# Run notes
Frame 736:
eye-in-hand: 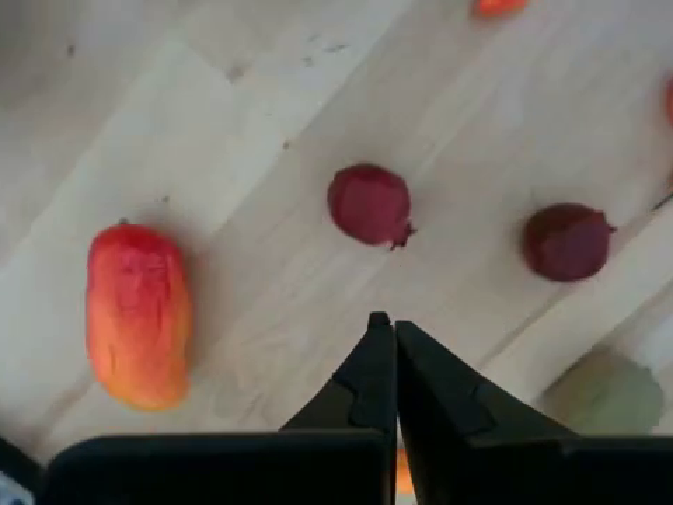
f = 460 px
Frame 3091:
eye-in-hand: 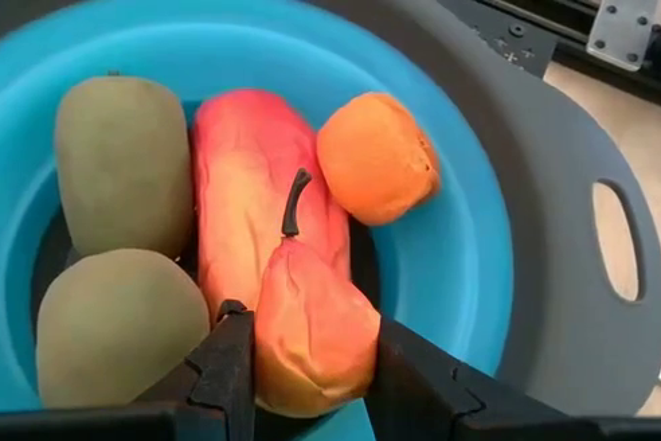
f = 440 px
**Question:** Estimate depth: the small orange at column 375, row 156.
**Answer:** 5.2 inches

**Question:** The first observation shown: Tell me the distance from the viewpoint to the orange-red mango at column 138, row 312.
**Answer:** 10.2 inches

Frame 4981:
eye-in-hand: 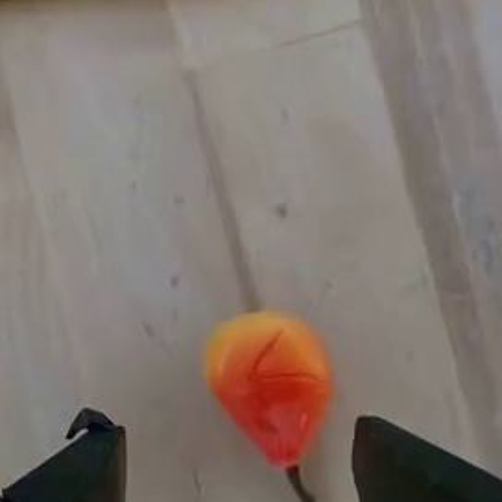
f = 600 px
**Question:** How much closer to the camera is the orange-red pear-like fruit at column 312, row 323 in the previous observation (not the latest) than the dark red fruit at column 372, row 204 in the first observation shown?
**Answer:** 6.2 inches

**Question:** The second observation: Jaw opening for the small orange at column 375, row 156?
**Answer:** 1.3 inches

